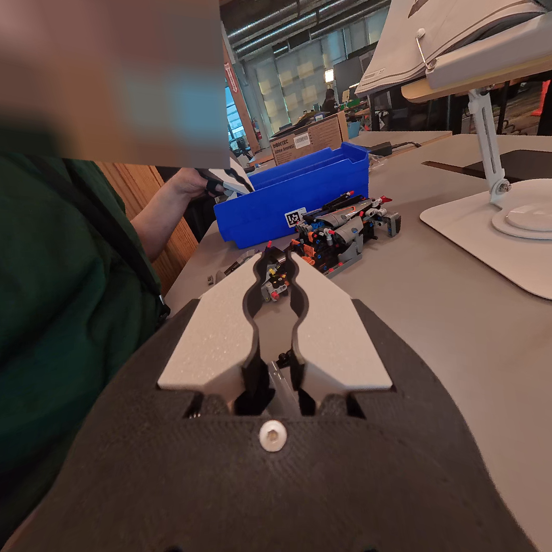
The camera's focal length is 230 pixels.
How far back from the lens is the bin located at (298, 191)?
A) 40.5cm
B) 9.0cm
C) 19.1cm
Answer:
A
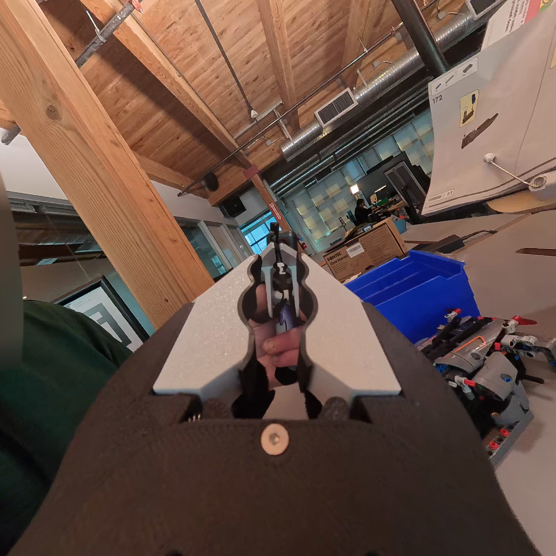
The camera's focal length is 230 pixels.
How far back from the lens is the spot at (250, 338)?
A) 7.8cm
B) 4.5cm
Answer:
A
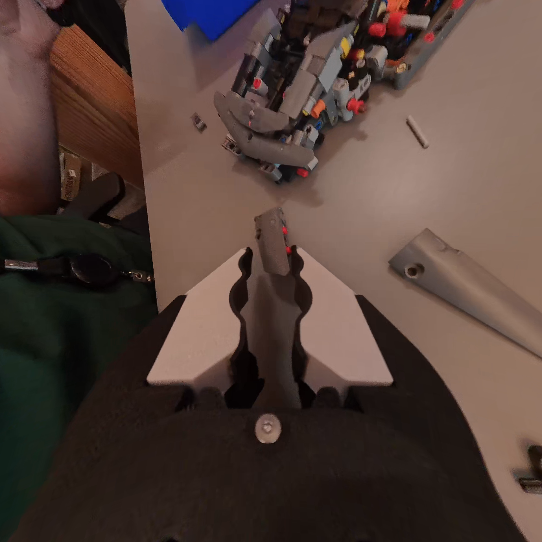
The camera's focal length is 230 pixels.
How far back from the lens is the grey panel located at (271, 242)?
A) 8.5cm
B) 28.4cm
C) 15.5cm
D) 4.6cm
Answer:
C
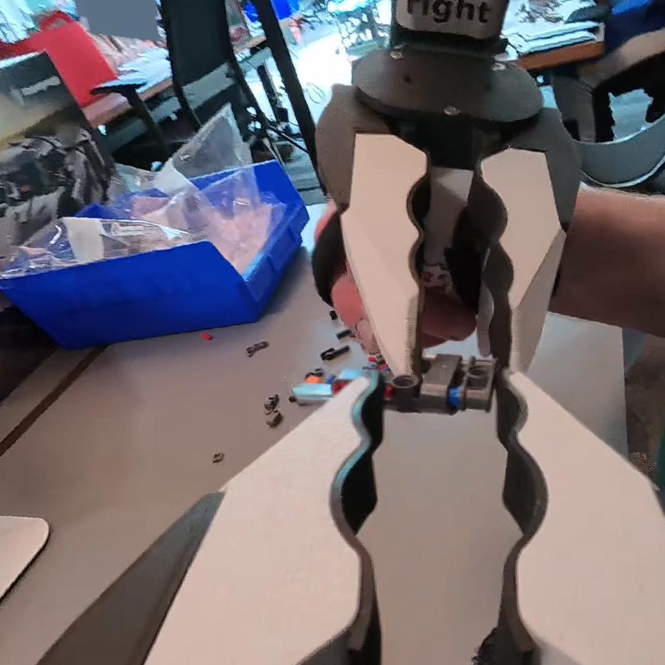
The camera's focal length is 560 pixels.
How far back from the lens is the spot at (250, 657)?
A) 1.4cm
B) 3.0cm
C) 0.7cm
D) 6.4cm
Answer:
D
